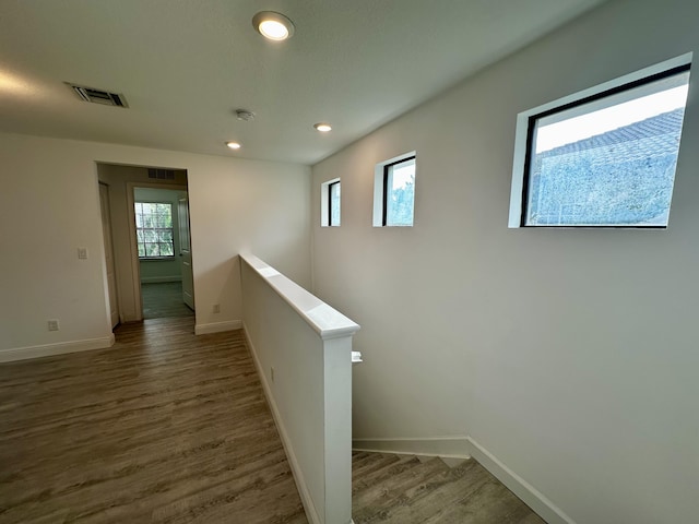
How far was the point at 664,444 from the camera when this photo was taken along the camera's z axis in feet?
3.60

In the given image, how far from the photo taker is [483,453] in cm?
182

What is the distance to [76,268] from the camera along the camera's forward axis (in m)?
3.37

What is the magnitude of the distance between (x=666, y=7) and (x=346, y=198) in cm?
265

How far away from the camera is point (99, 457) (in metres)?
1.84

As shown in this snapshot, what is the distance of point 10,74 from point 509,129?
3.08m

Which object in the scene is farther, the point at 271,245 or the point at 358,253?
the point at 271,245

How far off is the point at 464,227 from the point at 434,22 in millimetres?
1124

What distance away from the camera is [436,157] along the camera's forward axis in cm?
211

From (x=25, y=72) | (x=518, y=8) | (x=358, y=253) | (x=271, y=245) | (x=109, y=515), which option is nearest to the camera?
(x=518, y=8)

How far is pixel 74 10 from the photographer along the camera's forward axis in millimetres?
1246

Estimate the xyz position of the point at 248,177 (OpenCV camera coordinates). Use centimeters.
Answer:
(-147, -123, 412)

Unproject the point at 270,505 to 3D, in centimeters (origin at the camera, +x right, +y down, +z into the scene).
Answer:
(-42, 131, 152)

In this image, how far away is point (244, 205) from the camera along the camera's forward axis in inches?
163

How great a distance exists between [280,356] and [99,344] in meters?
3.06

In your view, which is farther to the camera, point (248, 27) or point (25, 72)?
point (25, 72)

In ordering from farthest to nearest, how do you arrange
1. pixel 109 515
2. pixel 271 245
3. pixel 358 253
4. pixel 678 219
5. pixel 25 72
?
pixel 271 245
pixel 358 253
pixel 25 72
pixel 109 515
pixel 678 219

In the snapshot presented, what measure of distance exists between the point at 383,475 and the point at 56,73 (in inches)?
129

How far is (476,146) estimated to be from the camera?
1795 mm

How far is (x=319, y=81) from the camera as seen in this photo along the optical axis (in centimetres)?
187

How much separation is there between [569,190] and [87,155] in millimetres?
4633

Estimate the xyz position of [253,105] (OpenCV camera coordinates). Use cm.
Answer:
(-76, -124, 224)

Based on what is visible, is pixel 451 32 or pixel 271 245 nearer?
pixel 451 32
